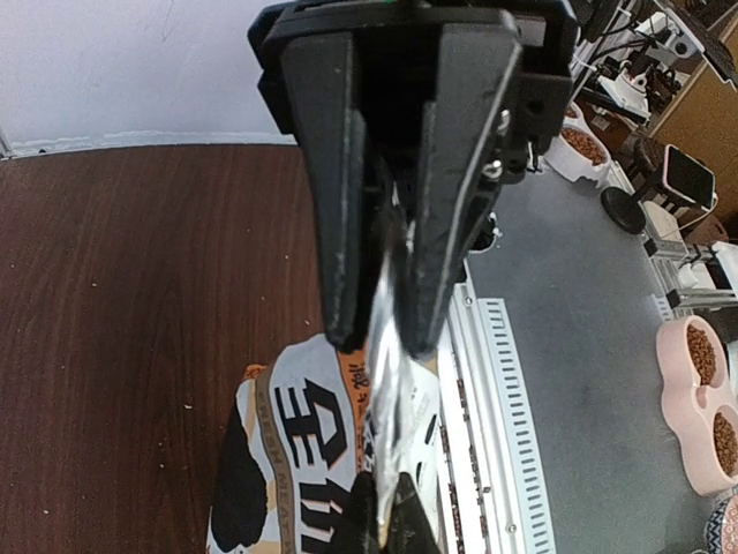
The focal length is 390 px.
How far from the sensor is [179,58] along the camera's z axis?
448mm

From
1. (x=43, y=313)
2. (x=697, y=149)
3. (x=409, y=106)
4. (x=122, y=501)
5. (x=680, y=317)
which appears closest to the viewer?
(x=409, y=106)

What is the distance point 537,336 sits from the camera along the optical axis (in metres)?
0.473

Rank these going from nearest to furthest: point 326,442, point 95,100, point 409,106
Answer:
point 409,106 → point 326,442 → point 95,100

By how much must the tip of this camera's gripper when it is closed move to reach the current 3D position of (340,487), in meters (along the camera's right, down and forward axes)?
(-0.017, 0.030, 0.056)

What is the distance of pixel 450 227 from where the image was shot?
82 mm

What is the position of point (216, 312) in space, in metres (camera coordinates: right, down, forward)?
(-0.179, 0.025, 0.402)

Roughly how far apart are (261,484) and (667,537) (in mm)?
544

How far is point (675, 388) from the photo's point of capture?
0.451 meters

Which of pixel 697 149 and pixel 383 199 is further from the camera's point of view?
pixel 697 149

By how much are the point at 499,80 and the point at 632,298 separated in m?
0.615

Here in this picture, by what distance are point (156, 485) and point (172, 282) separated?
0.738 ft

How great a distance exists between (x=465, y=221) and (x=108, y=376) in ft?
1.346

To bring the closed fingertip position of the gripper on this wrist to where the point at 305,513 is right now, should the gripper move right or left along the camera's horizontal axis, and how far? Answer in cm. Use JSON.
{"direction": "left", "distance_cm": 3.6}

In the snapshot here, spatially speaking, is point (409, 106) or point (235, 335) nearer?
point (409, 106)

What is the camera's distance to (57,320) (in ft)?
1.138

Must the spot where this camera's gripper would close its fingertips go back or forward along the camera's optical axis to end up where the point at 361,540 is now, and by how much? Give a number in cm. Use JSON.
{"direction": "back", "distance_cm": 3.0}

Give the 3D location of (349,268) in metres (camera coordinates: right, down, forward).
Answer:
(-0.006, -0.005, 0.085)

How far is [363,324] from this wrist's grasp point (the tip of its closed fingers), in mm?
45

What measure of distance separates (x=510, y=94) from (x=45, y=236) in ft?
1.884

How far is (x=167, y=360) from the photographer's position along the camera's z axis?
1.190 ft

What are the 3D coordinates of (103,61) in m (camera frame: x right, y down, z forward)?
(-0.414, -0.341, 0.412)

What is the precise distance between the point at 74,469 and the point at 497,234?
0.606 meters

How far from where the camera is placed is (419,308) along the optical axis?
3.28 inches

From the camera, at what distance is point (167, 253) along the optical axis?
42.3cm

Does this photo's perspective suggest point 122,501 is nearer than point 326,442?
No

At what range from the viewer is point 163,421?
0.332 metres
